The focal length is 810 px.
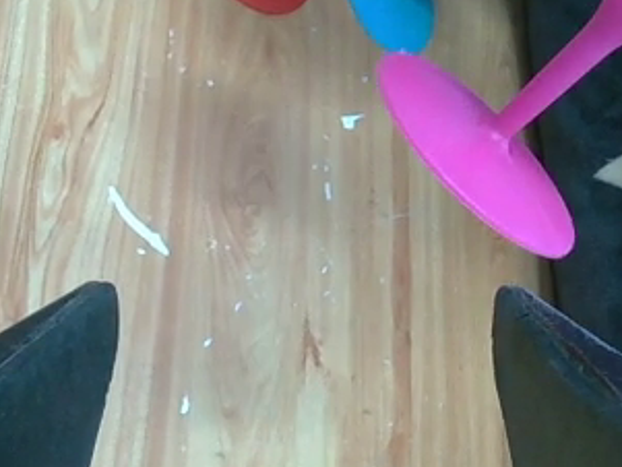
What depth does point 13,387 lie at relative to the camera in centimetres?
10.3

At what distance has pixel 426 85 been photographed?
0.226 metres

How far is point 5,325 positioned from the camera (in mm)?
267

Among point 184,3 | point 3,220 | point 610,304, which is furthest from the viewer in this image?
point 610,304

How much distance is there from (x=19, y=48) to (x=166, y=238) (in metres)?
0.088

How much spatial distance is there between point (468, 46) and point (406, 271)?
16.2 cm

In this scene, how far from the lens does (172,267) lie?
316 millimetres

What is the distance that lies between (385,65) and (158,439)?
6.50 inches

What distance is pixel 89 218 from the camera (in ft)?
0.966

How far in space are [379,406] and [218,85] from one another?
168 millimetres

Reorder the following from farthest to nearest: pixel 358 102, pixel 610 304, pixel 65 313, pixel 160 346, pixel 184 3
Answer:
pixel 610 304, pixel 358 102, pixel 184 3, pixel 160 346, pixel 65 313

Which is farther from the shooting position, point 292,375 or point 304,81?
point 304,81

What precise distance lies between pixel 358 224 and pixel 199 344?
0.111 meters

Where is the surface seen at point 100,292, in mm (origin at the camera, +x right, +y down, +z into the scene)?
(-37, 10, 143)

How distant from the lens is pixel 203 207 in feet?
1.084

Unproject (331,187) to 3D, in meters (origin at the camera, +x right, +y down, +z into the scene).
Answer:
(0.010, -0.022, 0.385)

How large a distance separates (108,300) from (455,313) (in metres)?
0.315

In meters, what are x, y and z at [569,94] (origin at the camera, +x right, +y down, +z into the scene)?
(0.157, -0.085, 0.480)

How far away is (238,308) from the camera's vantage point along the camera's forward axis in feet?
1.102

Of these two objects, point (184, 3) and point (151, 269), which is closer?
point (151, 269)

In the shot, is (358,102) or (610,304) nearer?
(358,102)

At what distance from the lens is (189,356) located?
0.315 m

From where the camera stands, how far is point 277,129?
36.6 cm
